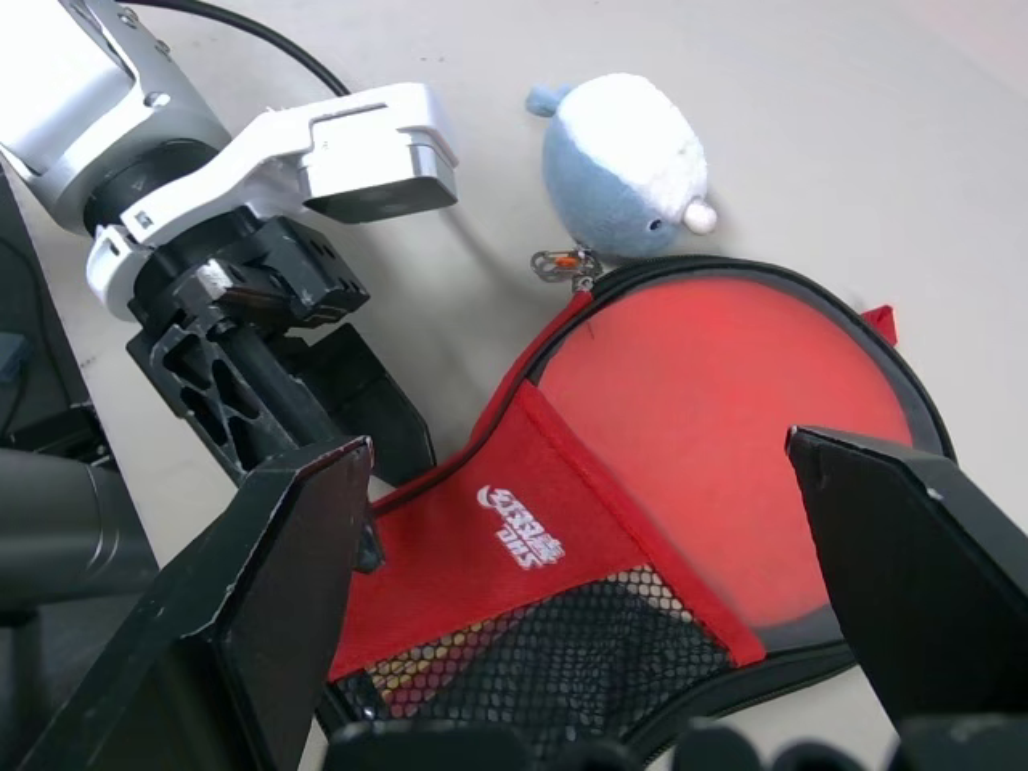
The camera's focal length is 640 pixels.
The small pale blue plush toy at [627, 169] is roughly 7 centimetres across.
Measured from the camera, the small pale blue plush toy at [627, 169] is 28 centimetres away.
